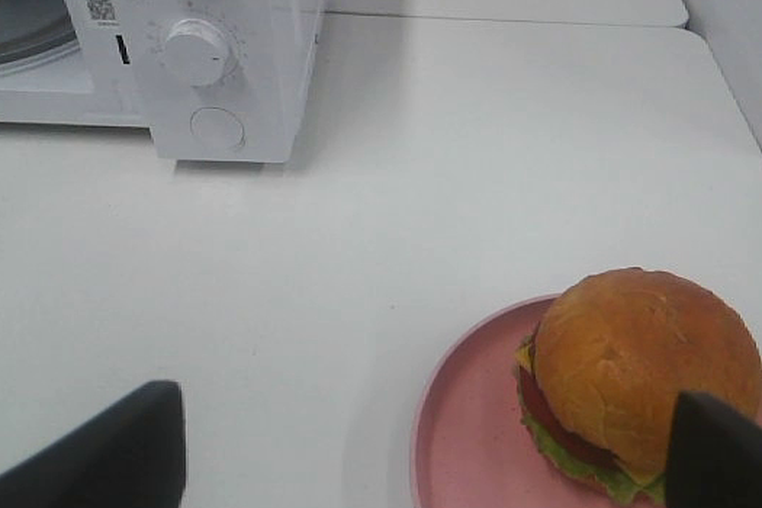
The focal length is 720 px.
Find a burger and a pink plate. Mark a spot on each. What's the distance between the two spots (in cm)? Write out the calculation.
Burger: pixel (640, 376), depth: about 29.1 cm
Pink plate: pixel (478, 507), depth: about 33.8 cm
Gap in the image plane: about 9.3 cm
Depth gap = 33.8 - 29.1 = 4.7 cm
Distance = sqrt(gap in the image plane^2 + depth gap^2) = sqrt(9.3^2 + 4.7^2) = 10.4 cm
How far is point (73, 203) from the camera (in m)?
0.488
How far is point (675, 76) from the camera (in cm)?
61.1
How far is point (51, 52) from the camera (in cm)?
50.3
